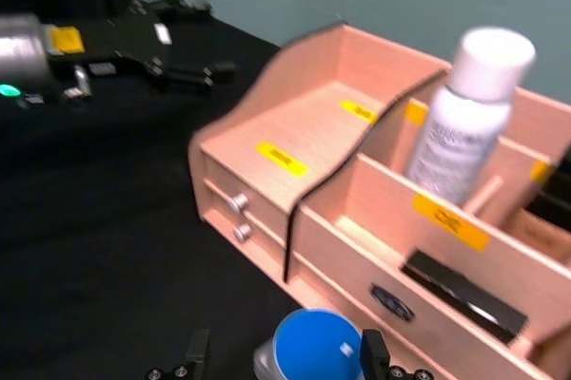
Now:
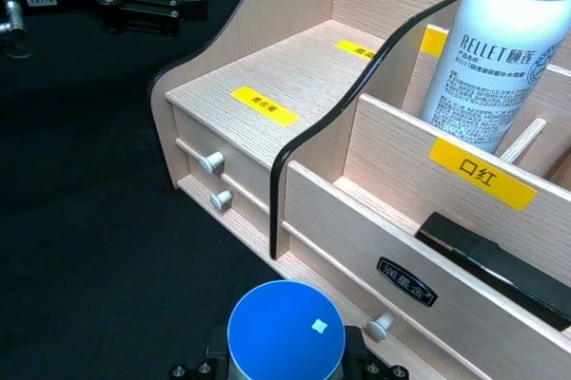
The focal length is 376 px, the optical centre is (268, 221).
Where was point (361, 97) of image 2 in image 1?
[359, 157]
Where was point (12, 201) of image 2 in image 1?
[63, 229]
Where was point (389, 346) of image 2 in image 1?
hidden
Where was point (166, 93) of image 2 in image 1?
[200, 145]
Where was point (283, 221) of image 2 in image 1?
[295, 253]
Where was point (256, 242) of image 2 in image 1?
[271, 269]
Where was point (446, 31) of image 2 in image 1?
[426, 106]
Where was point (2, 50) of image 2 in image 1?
[67, 107]
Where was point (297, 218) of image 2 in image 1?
[307, 252]
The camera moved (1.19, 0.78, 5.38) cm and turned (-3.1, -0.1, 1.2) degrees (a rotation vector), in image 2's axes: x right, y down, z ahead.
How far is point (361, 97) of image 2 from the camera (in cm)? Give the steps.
Same point in image 1: (359, 157)
Lens distortion: small
With the camera's turn undone = (359, 157) rotated by (3.1, 0.1, -1.2) degrees = (359, 134)
Disparity in y = 134 - 97 = 37 px
Pixels from centre = 134 - 221 = -87 px
Depth = (focal length * move down - pixels from centre * move ahead) / disparity = (376 * 0.78 - (-87) * 5.38) / 37 = (293.28 - (-468.06)) / 37 = 761.34 / 37 = 20.6 cm
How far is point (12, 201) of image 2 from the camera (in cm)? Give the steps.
Same point in image 1: (63, 229)
Lens distortion: small
With the camera's turn undone = (63, 229) rotated by (3.1, 0.1, -1.2) degrees = (64, 213)
Disparity in x = 64 - 12 = 52 px
Pixels from centre = 64 - 268 = -204 px
Depth = (focal length * move right - pixels from centre * move ahead) / disparity = (376 * 1.19 - (-204) * 5.38) / 52 = (447.44 - (-1097.52)) / 52 = 1544.96 / 52 = 29.7 cm
